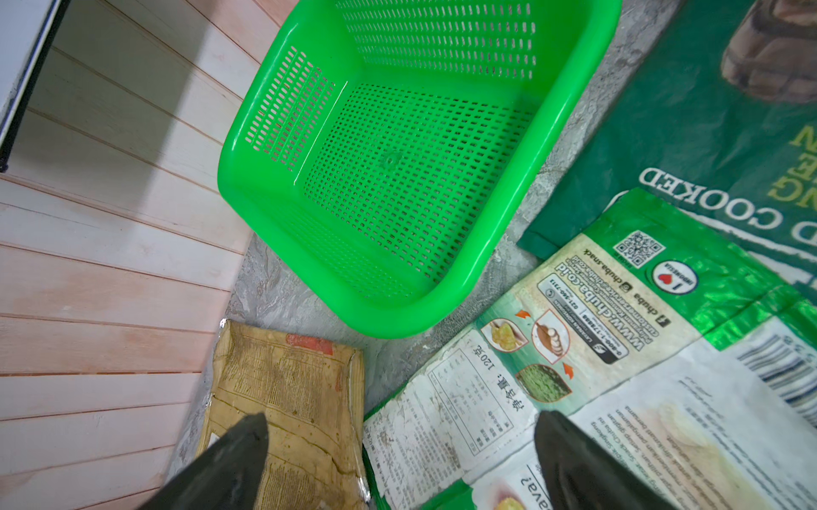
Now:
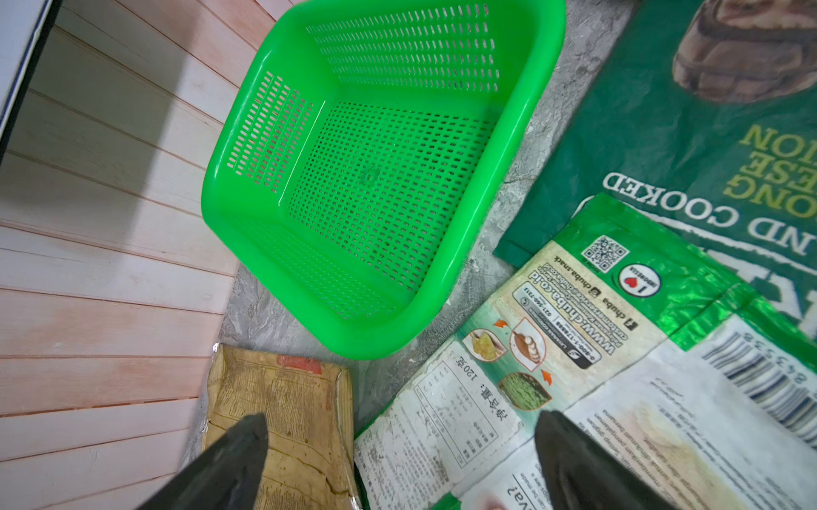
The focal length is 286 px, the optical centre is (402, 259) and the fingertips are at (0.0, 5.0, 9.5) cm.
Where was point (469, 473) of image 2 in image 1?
[481, 461]
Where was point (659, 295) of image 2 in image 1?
[695, 293]
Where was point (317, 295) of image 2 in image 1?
[337, 273]
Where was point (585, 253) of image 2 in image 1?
[617, 247]
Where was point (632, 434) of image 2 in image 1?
[655, 432]
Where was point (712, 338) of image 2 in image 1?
[749, 339]
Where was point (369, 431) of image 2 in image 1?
[379, 414]
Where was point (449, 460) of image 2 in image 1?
[462, 447]
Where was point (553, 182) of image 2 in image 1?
[586, 175]
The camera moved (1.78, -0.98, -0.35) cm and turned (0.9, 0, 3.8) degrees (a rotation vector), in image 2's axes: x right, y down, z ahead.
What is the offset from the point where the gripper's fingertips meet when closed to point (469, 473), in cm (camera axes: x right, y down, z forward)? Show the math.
Match in image 1: (481, 461)
Lens distortion: small
With the camera's turn undone = (481, 461) rotated by (-0.9, 0, -3.8) degrees = (495, 462)
Shift in x = 495 − 469 = 26 px
Pixels from centre = 495 − 402 = 93 px
Depth = (focal length × move right − pixels from centre × move ahead) / shift = (286 × 1.78 − 93 × (-0.35)) / 26 = (509.08 − (-32.55)) / 26 = 541.63 / 26 = 20.8 cm
Right of the camera ≈ 4.9 cm
Down from the camera ≈ 14.6 cm
Offset = (right, down, depth) − fingertips = (4.9, 14.6, 20.8) − (0.0, 5.0, 9.5) = (4.9, 9.6, 11.3) cm
If I closed now, would that point be between the fingertips? no
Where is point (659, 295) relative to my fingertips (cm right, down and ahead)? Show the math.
Match in image 1: (695, 293)
Lens distortion: small
With the camera's turn undone = (695, 293) rotated by (-0.9, 0, -3.8) degrees = (697, 278)
Shift in x = 697 − 659 = 38 px
Pixels from centre = 697 − 402 = 295 px
Depth = (focal length × move right − pixels from centre × move ahead) / shift = (286 × 1.78 − 295 × (-0.35)) / 38 = (509.08 − (-103.25)) / 38 = 612.33 / 38 = 16.1 cm
Right of the camera = (x − centre x) × depth / focal length = (659 − 402) × 16.1 / 286 = 14.5 cm
Down from the camera = (y − centre y) × depth / focal length = (295 − 259) × 16.1 / 286 = 2.0 cm
Offset = (right, down, depth) − fingertips = (14.5, 2.0, 16.1) − (0.0, 5.0, 9.5) = (14.5, -3.0, 6.6) cm
If I closed now, would that point be between the fingertips? no
